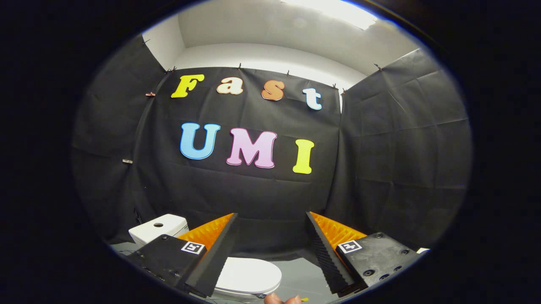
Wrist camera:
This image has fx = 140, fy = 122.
distance the spot at (x=235, y=191) and the spot at (x=206, y=157)
Measure in cm. Reply in plain English.
Somewhere around 35 centimeters.
Judging from the image, how far is the spot at (x=236, y=134) from the spot at (x=277, y=145) in cm? Reply in plain English.
Just about 32 centimeters.
From this vantage point, how far off is the spot at (x=236, y=134) in cm? Reply in plain English.
The camera is 96 centimeters from the spot at (x=236, y=134).
If I'm looking through this camera, how far away is the spot at (x=206, y=157) in cm? Reply in plain English.
About 89 centimeters from the camera.
Guess how far the spot at (x=247, y=107) is from the lens. Measure in cm. Reply in plain English.
The camera is 100 centimeters from the spot at (x=247, y=107).
Find the depth of the spot at (x=235, y=191). Measure in cm. Reply in plain English.
Somewhere near 92 centimeters.
Estimate how far from the lens the spot at (x=345, y=166) is. Measure in cm. Reply in plain English.
The camera is 100 centimeters from the spot at (x=345, y=166).
